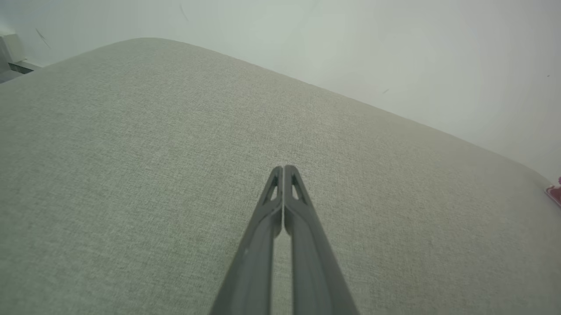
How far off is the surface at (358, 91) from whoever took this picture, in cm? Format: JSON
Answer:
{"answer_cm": 61.4}
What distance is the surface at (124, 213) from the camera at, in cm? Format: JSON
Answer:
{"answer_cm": 15.3}
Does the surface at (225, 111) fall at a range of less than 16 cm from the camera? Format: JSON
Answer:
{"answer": false}
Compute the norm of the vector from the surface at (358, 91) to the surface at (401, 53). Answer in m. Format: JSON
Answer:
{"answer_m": 0.139}
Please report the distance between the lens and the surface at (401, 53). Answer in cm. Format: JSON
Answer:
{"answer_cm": 54.0}
